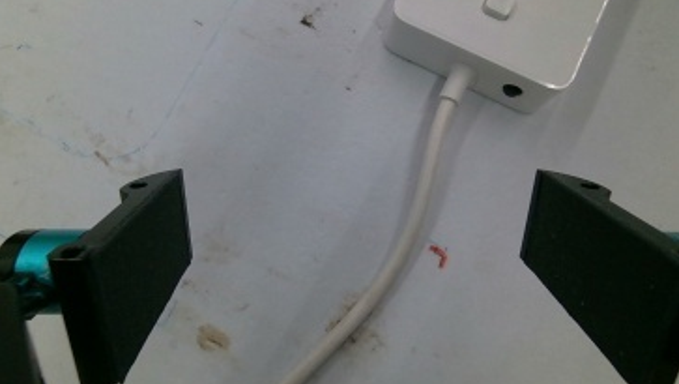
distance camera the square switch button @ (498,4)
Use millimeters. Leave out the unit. 182
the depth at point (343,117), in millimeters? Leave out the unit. 206
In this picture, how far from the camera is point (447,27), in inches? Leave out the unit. 7.2
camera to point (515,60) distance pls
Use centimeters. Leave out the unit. 18.0
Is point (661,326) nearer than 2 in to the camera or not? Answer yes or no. No
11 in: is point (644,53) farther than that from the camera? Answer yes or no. No
